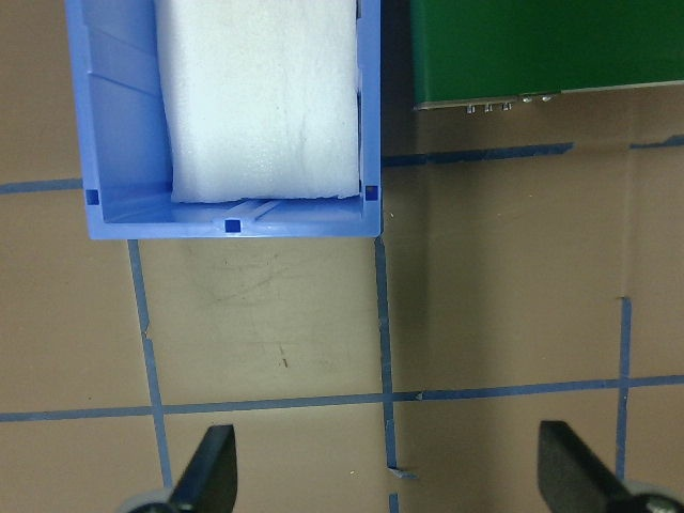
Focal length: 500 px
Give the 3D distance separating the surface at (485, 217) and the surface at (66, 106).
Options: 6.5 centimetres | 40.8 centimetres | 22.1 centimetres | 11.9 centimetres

40.8 centimetres

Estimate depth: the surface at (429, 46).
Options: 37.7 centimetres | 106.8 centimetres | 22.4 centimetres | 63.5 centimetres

37.7 centimetres

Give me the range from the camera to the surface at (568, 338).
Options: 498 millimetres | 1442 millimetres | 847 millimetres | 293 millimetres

498 millimetres

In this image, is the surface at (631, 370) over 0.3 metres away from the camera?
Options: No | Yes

Yes

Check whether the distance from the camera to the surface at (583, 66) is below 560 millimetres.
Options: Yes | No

Yes

